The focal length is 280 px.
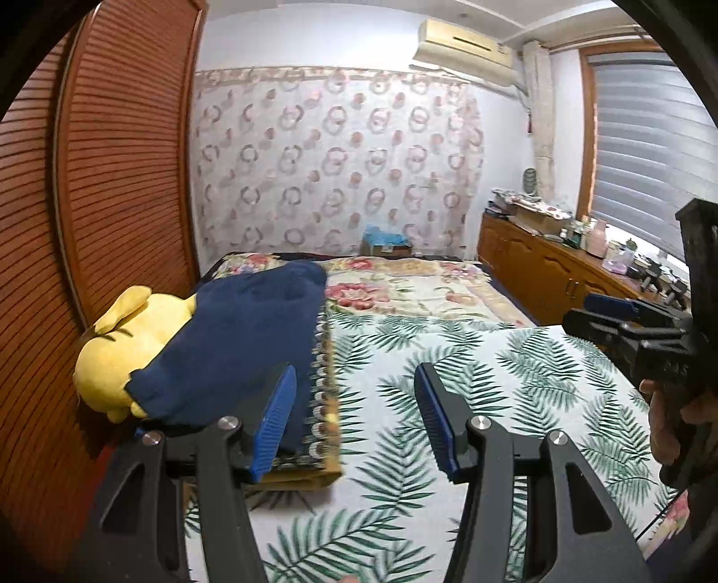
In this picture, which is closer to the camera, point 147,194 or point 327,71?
point 147,194

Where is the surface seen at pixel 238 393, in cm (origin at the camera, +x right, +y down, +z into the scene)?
(-10.7, 8.6, 22.3)

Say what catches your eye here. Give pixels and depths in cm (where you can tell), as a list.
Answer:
- folded navy blue garment (242, 341): 27.6 cm
- wooden cabinet (539, 274): 154.0 cm
- slatted wooden wardrobe (112, 180)
- yellow plush toy (117, 341)

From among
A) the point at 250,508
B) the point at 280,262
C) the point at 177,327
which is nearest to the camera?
the point at 250,508

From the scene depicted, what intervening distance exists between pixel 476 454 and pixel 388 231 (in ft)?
7.03

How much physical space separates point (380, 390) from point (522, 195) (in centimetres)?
223.4

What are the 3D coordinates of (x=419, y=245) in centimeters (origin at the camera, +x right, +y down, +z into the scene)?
(51.3, -42.4, 217.9)

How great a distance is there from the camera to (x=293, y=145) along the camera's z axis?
174.1 cm

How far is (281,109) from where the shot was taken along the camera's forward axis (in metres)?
1.59

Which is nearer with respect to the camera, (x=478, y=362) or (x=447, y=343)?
(x=478, y=362)

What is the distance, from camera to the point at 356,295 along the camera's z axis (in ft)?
3.83

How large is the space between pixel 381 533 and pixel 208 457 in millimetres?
196

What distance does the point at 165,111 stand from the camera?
2.150ft

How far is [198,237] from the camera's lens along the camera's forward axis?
191.8 centimetres

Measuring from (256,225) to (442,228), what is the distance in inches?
58.14

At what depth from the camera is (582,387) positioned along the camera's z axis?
1.018 ft

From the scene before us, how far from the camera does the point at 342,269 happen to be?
137.5cm

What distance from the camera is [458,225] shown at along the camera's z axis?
213.7cm
